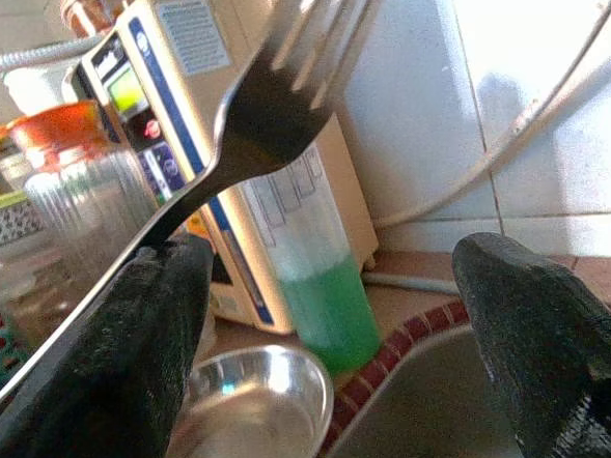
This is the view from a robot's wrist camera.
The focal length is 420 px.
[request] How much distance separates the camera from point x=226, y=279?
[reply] 37.4 centimetres
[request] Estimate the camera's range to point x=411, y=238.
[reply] 44.9 centimetres
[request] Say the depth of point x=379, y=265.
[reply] 44.8 centimetres
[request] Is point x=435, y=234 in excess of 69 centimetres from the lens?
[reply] no
